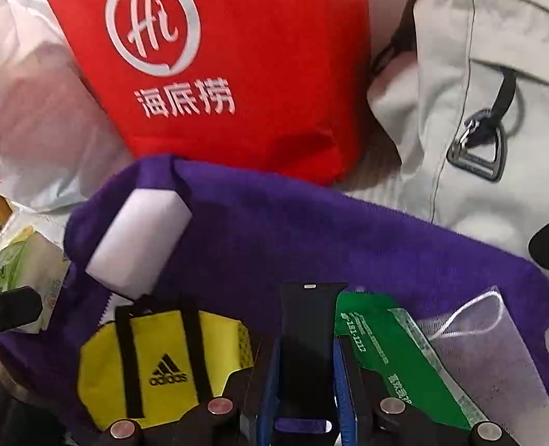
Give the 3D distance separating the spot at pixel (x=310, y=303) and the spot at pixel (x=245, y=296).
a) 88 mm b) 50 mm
a
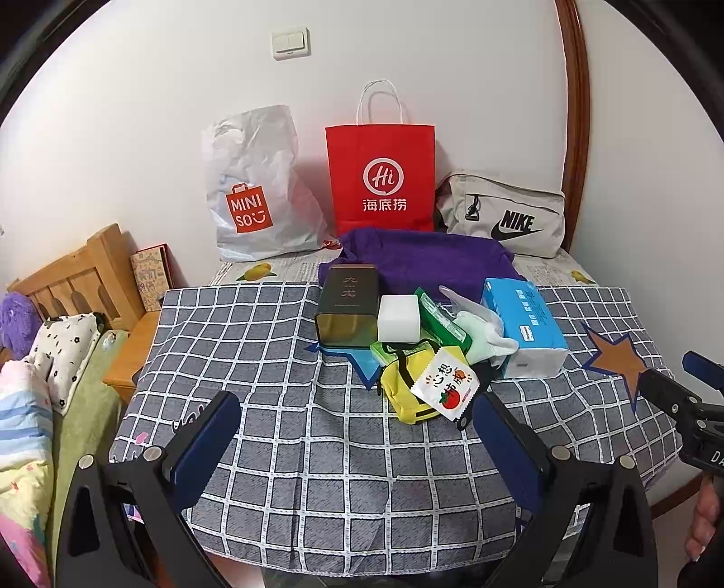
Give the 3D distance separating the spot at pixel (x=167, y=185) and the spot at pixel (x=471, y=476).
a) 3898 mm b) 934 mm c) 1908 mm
b
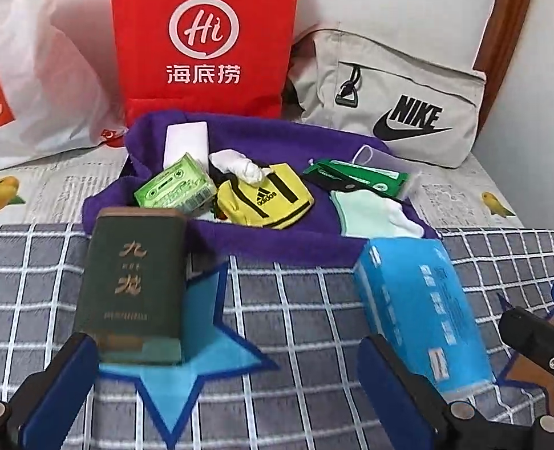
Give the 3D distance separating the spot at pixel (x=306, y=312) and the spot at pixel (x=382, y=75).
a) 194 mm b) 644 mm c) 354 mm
c
